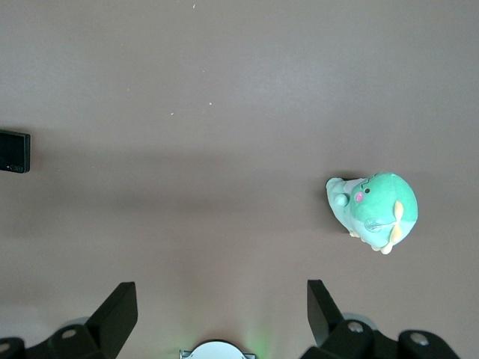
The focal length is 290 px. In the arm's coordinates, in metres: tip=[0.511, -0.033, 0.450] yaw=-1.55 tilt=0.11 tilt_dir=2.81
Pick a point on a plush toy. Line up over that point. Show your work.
Plush toy: pixel (376, 206)
Going straight down, the gripper lands at: (241, 162)
Offset right in the image ≈ 0.213 m
Offset up in the image ≈ -0.044 m
Image right, in the arm's axes = (cos(yaw), sin(yaw)) = (cos(-1.55), sin(-1.55)) = (0.021, -1.000)
Image up, in the arm's axes = (-sin(yaw), cos(yaw)) = (1.000, 0.021)
Move = offset right * image right + offset up * image up = 0.213 * (0.021, -1.000) + (-0.044) * (1.000, 0.021) = (-0.040, -0.214) m
Target = tip + move = (0.511, -0.033) + (-0.040, -0.214) = (0.471, -0.247) m
Distance to move = sqrt((-0.040)^2 + (-0.214)^2) = 0.218 m
Lined up already (within 0.02 m)? 0.218 >= 0.02, so no
